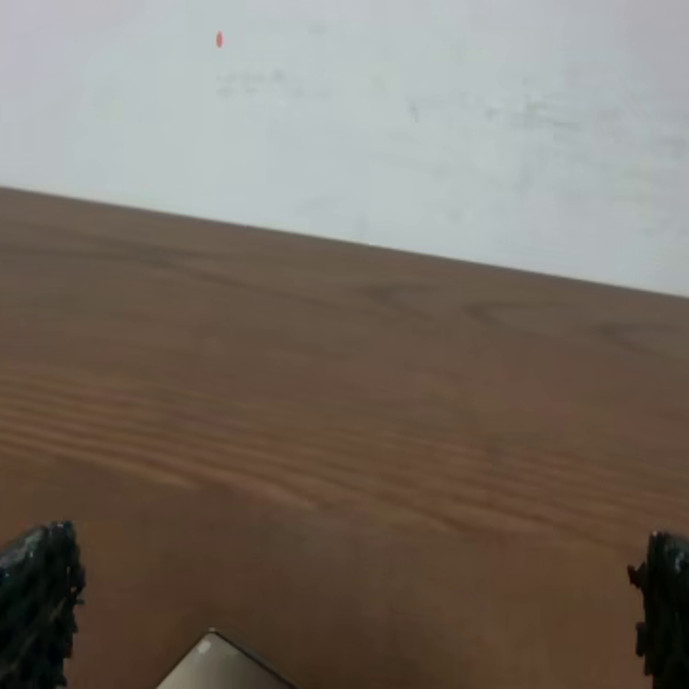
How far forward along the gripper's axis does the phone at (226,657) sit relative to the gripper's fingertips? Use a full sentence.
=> The gripper's remaining advance to be level with the phone at (226,657) is 9.1 cm.
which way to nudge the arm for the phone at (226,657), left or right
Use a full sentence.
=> The lateral correction needed for the phone at (226,657) is to the left.
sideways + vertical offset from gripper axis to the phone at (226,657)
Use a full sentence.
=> The alignment correction needed for the phone at (226,657) in the tool frame is 5.7 cm to the left and 14.2 cm down.
